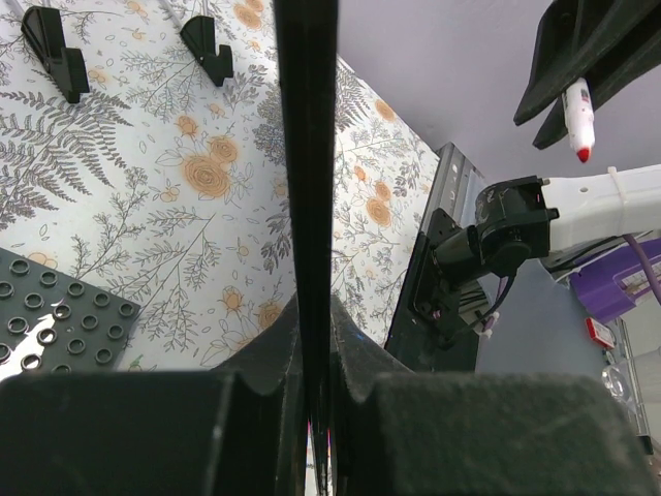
(1) The black strip at (306, 155): more than 2 centimeters from the lens or not? Answer yes or no.
Solution: yes
(2) The black strip at (306, 155) to the point at (63, 275), how far?
Solution: 25.5 centimeters
(3) From the camera's point of view, is the point at (492, 229) or the dark perforated plate at (63, 320) farther away?
Solution: the point at (492, 229)
(4) Distance of the point at (463, 87) from the lens?
Solution: 65.0 centimeters
(5) From the camera's viewpoint, is the point at (436, 185) closer in than the point at (55, 49)? Answer yes or no.
Solution: no
(6) Report the depth value at the point at (546, 61).
Solution: 20.6 centimeters
(7) farther from camera: the point at (63, 275) or the point at (192, 143)?
Solution: the point at (192, 143)
